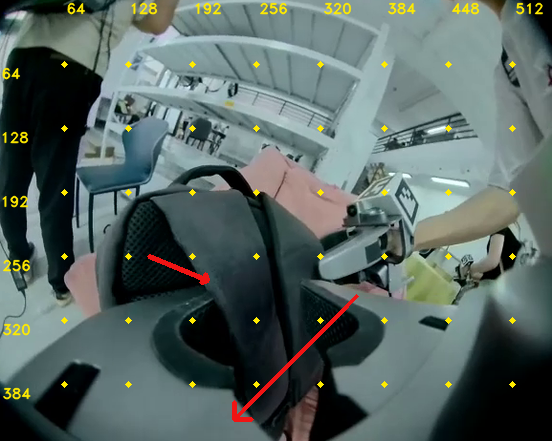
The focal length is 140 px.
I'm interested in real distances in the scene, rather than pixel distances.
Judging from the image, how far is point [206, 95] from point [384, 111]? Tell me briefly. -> The distance from point [206, 95] to point [384, 111] is 667.3 cm.
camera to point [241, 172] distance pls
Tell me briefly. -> Point [241, 172] appears at a camera distance of 44.9 cm.
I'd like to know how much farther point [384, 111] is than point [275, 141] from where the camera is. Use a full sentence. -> Seen from the camera, point [384, 111] lies further off than point [275, 141] by about 280.8 cm.
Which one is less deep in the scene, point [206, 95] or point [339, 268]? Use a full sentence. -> In the depth comparison of point [206, 95] and point [339, 268], the closer one is point [339, 268].
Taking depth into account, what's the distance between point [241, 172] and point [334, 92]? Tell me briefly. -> Going straight from point [241, 172] to point [334, 92] covers 92.3 cm.
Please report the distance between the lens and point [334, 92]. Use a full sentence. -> The distance from the camera to point [334, 92] comes out to 74.3 cm.
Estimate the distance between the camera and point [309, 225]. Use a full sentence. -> In this image, the depth of point [309, 225] is roughly 51.0 cm.
